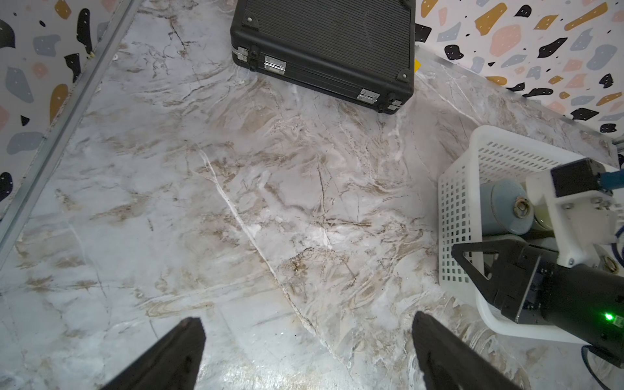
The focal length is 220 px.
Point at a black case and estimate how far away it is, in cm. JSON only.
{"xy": [336, 46], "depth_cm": 33.9}
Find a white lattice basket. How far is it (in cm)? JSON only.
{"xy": [501, 155], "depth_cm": 34.7}
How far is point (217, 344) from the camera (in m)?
0.276
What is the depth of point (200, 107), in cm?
32.9
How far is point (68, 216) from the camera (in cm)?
26.5
